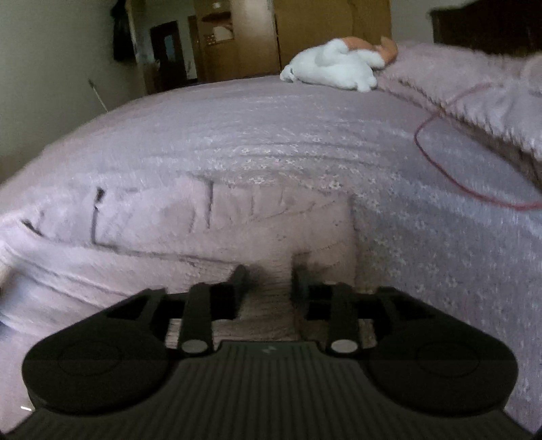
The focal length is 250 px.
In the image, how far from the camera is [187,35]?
272.6 centimetres

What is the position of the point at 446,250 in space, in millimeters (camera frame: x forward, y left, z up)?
(177, -150, -34)

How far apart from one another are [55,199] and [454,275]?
563 millimetres

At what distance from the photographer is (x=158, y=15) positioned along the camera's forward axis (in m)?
2.496

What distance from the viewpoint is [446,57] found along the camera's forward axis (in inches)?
22.77

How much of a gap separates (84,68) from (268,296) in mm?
2892

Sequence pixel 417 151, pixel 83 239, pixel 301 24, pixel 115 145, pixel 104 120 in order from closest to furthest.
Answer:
pixel 83 239, pixel 417 151, pixel 115 145, pixel 104 120, pixel 301 24

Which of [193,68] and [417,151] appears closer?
[417,151]

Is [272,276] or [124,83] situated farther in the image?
[124,83]

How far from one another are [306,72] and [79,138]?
895 mm

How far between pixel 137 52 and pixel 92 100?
0.730 metres

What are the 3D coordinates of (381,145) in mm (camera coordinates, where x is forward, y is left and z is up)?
(346, -166, 100)

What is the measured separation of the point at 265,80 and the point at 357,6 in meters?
2.008

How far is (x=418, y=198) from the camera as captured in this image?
23.8 centimetres

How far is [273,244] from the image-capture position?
0.201 m

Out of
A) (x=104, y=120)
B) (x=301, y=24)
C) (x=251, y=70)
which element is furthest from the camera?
(x=251, y=70)

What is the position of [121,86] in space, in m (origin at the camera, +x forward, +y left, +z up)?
(2.380, 1.814, 1.523)

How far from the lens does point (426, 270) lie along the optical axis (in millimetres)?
166

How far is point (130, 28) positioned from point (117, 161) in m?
2.720

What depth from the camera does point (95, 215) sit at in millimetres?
272

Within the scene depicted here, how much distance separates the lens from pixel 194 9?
2.318 meters

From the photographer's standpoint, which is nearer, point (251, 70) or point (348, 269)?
point (348, 269)

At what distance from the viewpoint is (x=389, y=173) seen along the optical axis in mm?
281
